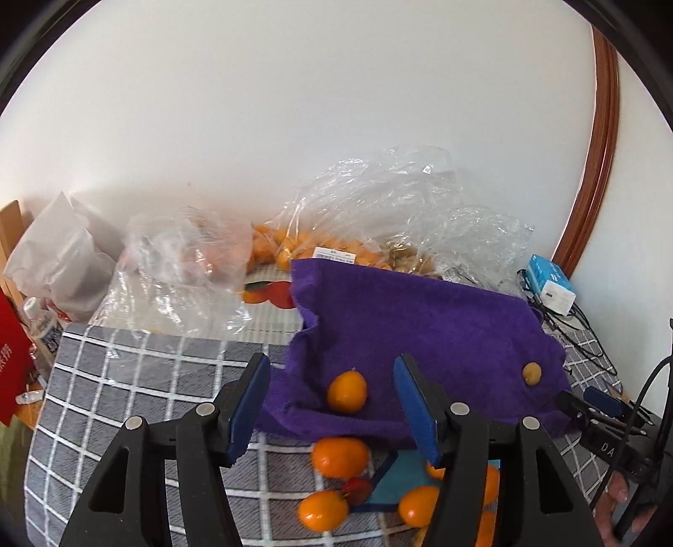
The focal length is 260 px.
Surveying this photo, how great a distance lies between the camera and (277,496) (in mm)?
139

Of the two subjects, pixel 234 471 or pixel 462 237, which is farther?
pixel 462 237

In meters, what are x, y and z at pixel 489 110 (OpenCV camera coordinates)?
(0.279, -0.323, 0.310)

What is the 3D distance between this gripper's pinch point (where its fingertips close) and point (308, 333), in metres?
0.09

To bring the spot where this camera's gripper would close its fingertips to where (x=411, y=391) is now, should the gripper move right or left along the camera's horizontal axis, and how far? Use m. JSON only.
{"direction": "right", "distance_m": 0.028}

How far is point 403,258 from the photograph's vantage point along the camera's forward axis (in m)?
0.37

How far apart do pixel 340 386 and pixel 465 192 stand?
409 mm

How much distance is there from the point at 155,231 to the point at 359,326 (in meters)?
0.27

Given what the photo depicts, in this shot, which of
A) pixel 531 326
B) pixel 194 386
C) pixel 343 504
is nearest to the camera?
pixel 343 504

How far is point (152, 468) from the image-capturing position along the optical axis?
1.88 inches

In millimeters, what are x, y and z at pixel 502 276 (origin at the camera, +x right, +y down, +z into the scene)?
(323, -30, 414)

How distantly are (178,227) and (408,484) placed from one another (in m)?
0.35

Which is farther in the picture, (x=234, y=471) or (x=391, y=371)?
(x=391, y=371)

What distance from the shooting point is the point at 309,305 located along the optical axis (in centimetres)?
24.8

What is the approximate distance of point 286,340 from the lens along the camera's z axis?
0.863ft

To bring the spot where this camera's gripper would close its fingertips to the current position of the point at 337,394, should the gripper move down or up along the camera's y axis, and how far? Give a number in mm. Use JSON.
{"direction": "down", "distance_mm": 44}

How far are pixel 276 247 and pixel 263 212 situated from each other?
8.3 cm

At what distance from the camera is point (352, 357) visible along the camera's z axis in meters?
0.25

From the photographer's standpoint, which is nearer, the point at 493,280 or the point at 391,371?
the point at 391,371

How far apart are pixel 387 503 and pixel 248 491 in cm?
10.2

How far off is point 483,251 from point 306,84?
396 millimetres

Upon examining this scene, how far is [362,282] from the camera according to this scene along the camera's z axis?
0.32 metres

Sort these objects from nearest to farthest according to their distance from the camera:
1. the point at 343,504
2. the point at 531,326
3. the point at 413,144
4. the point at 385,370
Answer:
the point at 343,504
the point at 385,370
the point at 531,326
the point at 413,144

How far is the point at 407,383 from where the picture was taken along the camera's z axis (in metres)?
0.09

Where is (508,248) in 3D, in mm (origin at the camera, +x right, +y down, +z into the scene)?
(312, -79, 377)

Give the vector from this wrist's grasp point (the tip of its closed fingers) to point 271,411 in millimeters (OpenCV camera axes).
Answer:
(-43, 50, 36)

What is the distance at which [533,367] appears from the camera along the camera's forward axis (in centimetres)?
23.4
